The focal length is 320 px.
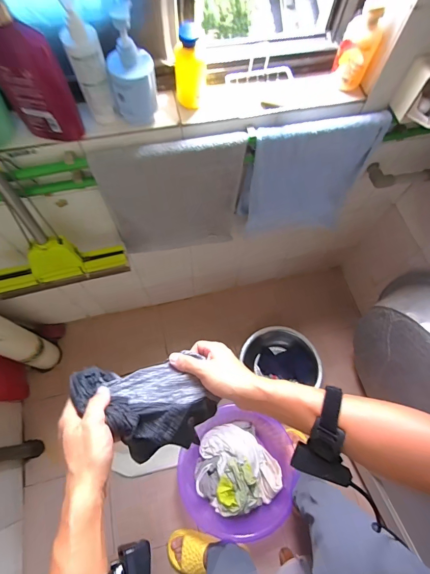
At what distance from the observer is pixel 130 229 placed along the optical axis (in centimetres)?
79.3

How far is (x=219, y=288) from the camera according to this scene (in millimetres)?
1527

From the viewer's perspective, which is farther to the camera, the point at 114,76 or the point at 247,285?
the point at 247,285

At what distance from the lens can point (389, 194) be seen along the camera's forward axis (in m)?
1.103

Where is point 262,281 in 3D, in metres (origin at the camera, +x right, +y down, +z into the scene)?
(0.227, -0.026, 1.535)

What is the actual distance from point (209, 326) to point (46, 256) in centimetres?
91.1

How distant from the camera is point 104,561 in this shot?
0.312 m

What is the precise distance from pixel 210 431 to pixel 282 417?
3.029 feet

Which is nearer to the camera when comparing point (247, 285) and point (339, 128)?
point (339, 128)

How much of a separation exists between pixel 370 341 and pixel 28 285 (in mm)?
1093

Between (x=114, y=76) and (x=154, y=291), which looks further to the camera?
(x=154, y=291)

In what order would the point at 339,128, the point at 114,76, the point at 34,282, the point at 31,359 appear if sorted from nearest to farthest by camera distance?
the point at 114,76, the point at 339,128, the point at 34,282, the point at 31,359

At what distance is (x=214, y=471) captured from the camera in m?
1.158

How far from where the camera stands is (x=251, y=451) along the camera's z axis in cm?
117.1

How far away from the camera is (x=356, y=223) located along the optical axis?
4.175 ft

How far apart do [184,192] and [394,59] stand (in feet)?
1.616

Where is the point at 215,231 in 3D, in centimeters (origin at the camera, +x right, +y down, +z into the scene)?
(0.2, -16.6, 95.2)

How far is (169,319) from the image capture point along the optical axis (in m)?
1.484

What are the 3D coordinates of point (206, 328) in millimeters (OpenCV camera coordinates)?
(-40, 199, 1525)

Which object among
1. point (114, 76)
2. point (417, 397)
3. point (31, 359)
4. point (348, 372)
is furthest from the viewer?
point (348, 372)

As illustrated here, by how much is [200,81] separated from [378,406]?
609mm

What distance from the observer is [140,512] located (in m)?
1.219

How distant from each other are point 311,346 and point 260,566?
2.619ft
